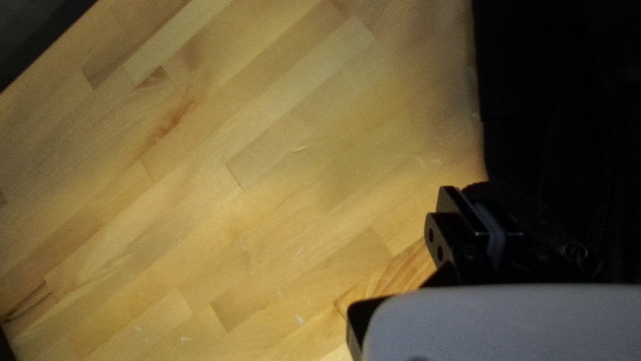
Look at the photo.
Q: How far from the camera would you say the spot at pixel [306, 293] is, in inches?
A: 10.6 in
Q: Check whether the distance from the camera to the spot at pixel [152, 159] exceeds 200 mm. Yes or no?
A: Yes
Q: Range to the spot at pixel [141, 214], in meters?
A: 0.308 m
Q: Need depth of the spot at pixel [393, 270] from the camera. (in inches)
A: 10.1 in
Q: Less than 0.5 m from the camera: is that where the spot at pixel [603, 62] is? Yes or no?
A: Yes
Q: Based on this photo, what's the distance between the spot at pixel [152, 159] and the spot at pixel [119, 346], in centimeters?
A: 16.4 cm
